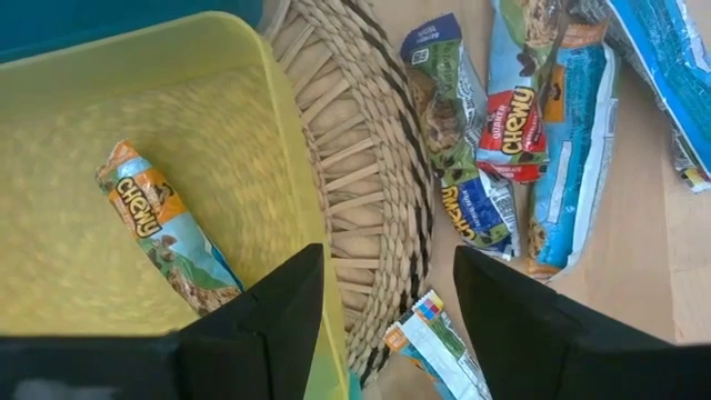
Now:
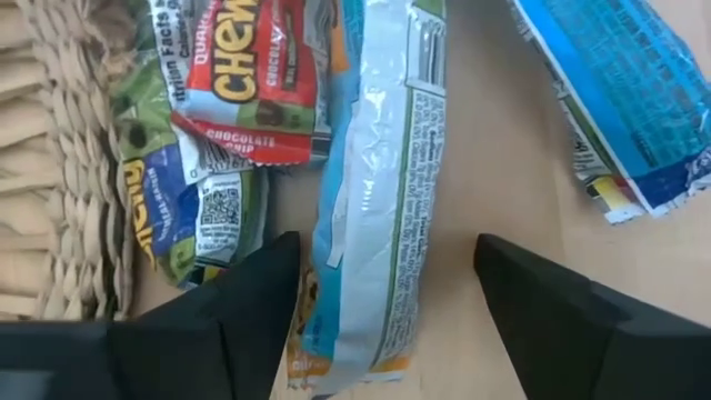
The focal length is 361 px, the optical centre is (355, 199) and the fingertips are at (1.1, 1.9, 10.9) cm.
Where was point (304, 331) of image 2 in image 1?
[540, 253]
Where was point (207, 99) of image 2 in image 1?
[498, 154]
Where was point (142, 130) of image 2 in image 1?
[461, 172]
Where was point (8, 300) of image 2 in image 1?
[360, 261]
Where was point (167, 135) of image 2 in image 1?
[473, 173]
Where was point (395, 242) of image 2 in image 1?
[591, 209]
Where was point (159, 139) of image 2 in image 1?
[468, 175]
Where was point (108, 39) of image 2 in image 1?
[440, 127]
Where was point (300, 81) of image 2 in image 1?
[540, 139]
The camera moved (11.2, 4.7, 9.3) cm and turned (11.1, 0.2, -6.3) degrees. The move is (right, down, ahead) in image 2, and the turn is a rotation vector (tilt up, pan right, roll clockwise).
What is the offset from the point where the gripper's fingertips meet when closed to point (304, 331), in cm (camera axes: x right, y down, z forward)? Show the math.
In image 1: (540, 253)
Lens distortion: small
With the camera's turn undone = (540, 253) rotated by (-11.1, -0.2, 6.3) degrees = (537, 349)
Disparity in x = 537 - 304 = 233 px
Pixels from centre = 537 - 355 = 182 px
Depth = (focal length * move right - pixels from centre * move ahead) / disparity = (361 * 11.2 - 182 * 9.3) / 233 = (4043.2 - 1692.6) / 233 = 2350.6 / 233 = 10.1 cm
Right of the camera = (x - centre x) * depth / focal length = (304 - 355) * 10.1 / 361 = -1.4 cm
Down from the camera = (y - centre y) * depth / focal length = (331 - 199) * 10.1 / 361 = 3.7 cm
From the fingertips = (right, down, depth) - fingertips = (-1.4, 3.7, 10.1) - (1.1, 1.9, 10.9) = (-2.5, 1.8, -0.8) cm
If I closed now, would that point be between the fingertips? maybe
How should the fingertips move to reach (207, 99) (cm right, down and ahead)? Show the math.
In image 1: (498, 154)
Lens distortion: small
With the camera's turn undone = (498, 154) rotated by (-11.1, -0.2, 6.3) degrees = (497, 240)
Disparity in x = 497 - 207 = 290 px
Pixels from centre = 497 - 355 = 142 px
Depth = (focal length * move right - pixels from centre * move ahead) / disparity = (361 * 11.2 - 142 * 9.3) / 290 = (4043.2 - 1320.6) / 290 = 2722.6 / 290 = 9.4 cm
Right of the camera = (x - centre x) * depth / focal length = (207 - 355) * 9.4 / 361 = -3.9 cm
Down from the camera = (y - centre y) * depth / focal length = (99 - 199) * 9.4 / 361 = -2.6 cm
From the fingertips = (right, down, depth) - fingertips = (-3.9, -2.6, 9.4) - (1.1, 1.9, 10.9) = (-5.0, -4.5, -1.5) cm
If I closed now, would that point be between the fingertips? no
